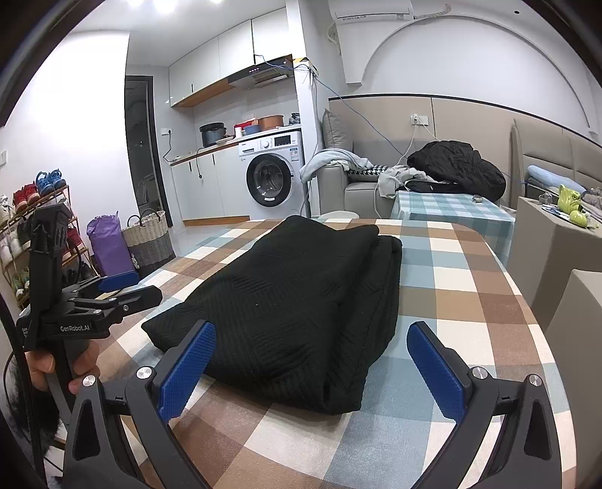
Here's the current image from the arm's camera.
- In terms of distance from the camera, by what margin does the point at (203,214) exceed the point at (412,164)? Tell me briefly.
- About 1.2 meters further away.
- farther from camera: the point at (446,155) than the point at (169,113)? Answer yes or no.
- No
- How far is the point at (410,130) from me, looking through this camera? Tell me briefly.
- Approximately 2.0 meters.
- What depth does the camera see the point at (485,117) at? Tell me briefly.
- About 1.6 meters from the camera.
- Depth reading at the point at (149,154)? Answer in a sentence.
- It's roughly 2.3 meters from the lens.
